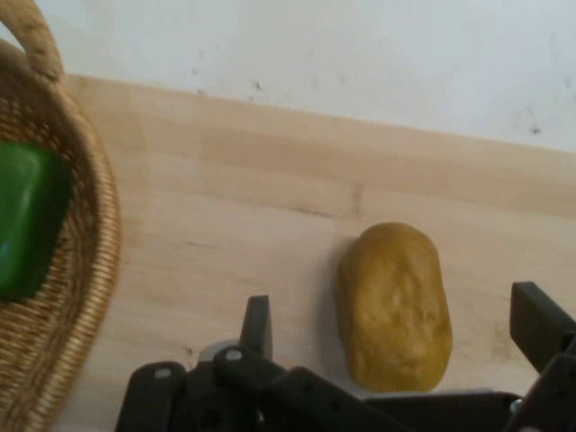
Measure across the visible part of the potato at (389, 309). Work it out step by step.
Physical size ≈ 5.8 cm
Opposite edges: (337, 319), (446, 299)
Size in pixels = √((446 − 337)² + (319 − 299)²) = 111 px
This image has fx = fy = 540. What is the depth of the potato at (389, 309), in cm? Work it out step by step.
Depth = focal length × physical size / size in pixels = 540 × 5.8 / 111 = 28.2 cm
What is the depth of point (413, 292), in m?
0.279
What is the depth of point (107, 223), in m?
0.269
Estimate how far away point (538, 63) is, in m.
0.395
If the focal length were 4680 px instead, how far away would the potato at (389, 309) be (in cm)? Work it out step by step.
Depth = focal length × physical size / size in pixels = 4680 × 5.8 / 111 = 244.5 cm
